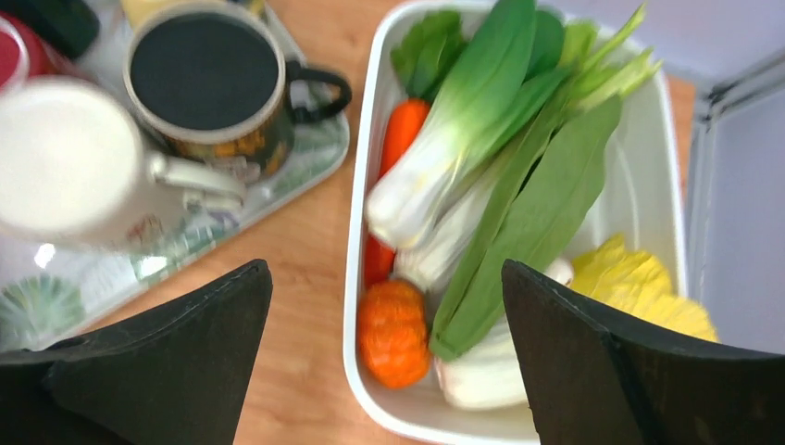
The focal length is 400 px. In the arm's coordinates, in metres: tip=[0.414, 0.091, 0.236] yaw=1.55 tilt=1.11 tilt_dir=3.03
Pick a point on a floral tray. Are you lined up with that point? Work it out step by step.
Floral tray: pixel (64, 286)
Going straight down, the gripper lands at: (349, 289)
Gap right in the picture ≈ -0.230 m
Gap up in the picture ≈ 0.004 m
Picture right, in the arm's axes = (cos(yaw), sin(yaw)) = (cos(1.55), sin(1.55)) = (0.021, 1.000)
Picture up, in the arm's axes = (-sin(yaw), cos(yaw)) = (-1.000, 0.021)
Move = gap right × picture right + gap up × picture up = -0.230 × (0.021, 1.000) + 0.004 × (-1.000, 0.021) = (-0.009, -0.230) m
Goal = tip + move = (0.414, 0.091) + (-0.009, -0.230) = (0.405, -0.139) m
Length of the move = √((-0.009)² + (-0.230)²) = 0.230 m
Lined up (within 0.02 m)? 0.230 ≥ 0.02, so no
